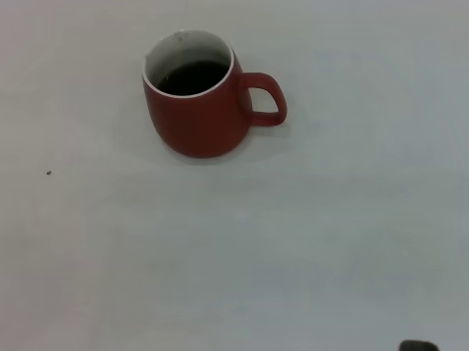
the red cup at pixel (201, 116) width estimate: 9.4 cm
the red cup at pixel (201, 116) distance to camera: 51.5 cm
